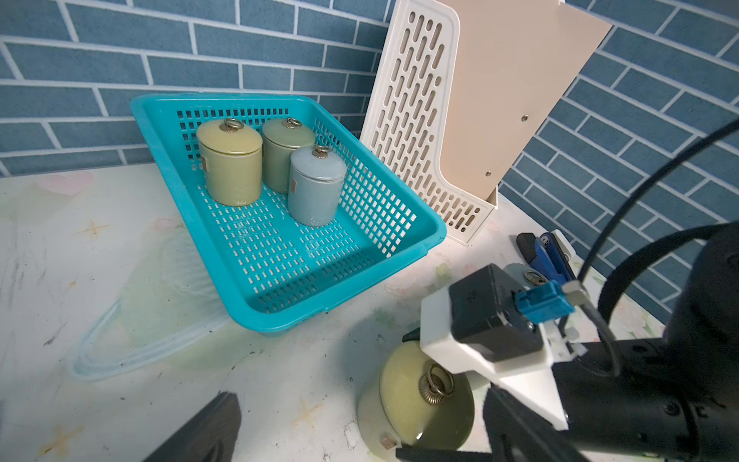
How much jaw opening does the tea canister at x=229, y=140 require? [millimetres]
=> 78mm
Estimate the real-world distance between the teal basket at x=286, y=270 and the tea canister at x=229, y=140. [millimetres]
=> 174mm
For this image, determine the depth of the teal basket. [millimetres]
=> 346mm
